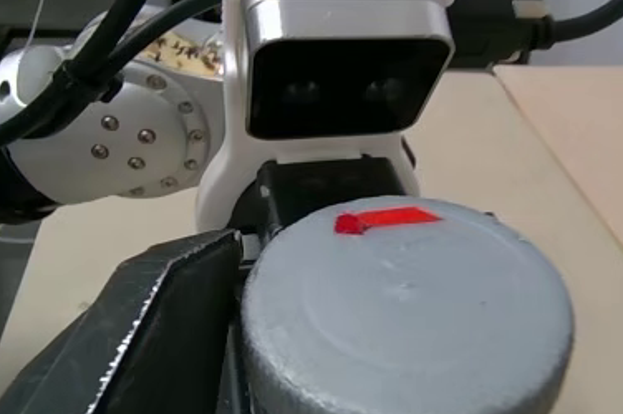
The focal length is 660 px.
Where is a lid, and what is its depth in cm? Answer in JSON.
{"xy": [408, 345], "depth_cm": 8.1}
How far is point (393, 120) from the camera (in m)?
0.15
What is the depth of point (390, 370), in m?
0.08
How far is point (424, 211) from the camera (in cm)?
10.6
